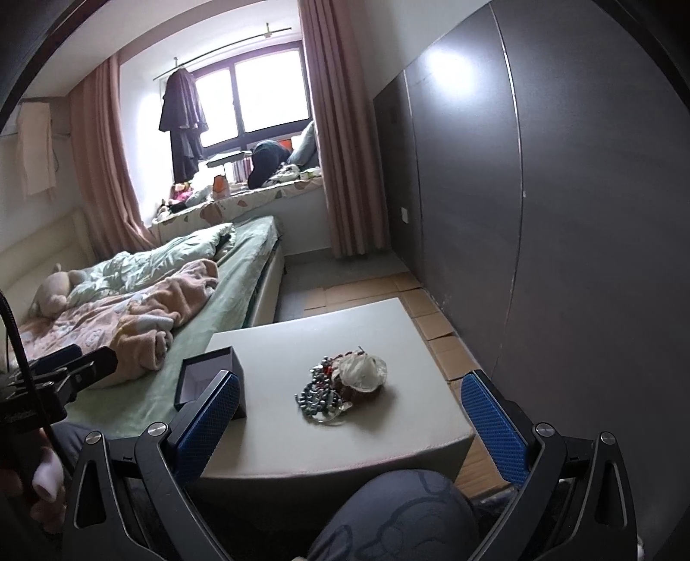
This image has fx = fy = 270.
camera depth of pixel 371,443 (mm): 292
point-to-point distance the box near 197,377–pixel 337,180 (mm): 1546
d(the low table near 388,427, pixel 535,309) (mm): 503
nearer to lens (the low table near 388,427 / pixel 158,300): low table near 388,427
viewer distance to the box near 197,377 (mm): 412
